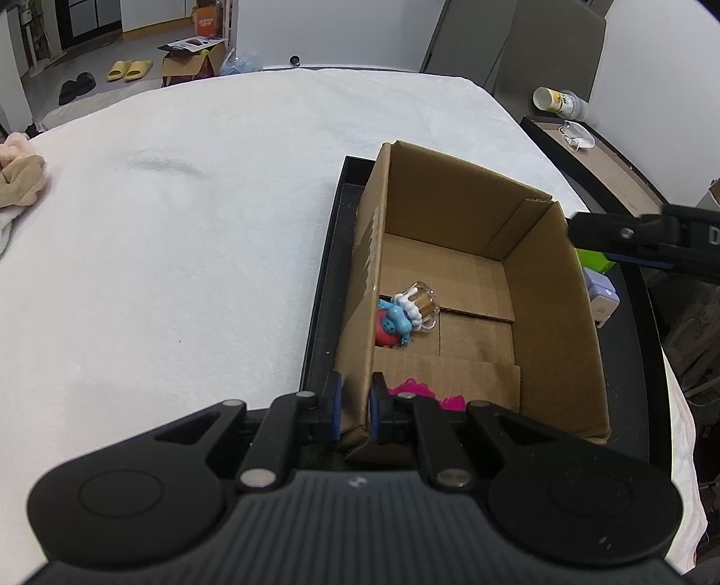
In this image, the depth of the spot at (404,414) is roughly 9.7 cm.
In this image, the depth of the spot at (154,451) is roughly 6.1 cm.
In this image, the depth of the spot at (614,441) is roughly 24.3 cm.
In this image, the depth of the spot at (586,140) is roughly 57.6 cm.
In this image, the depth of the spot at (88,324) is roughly 20.8 cm.
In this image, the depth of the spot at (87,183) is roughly 27.4 cm.
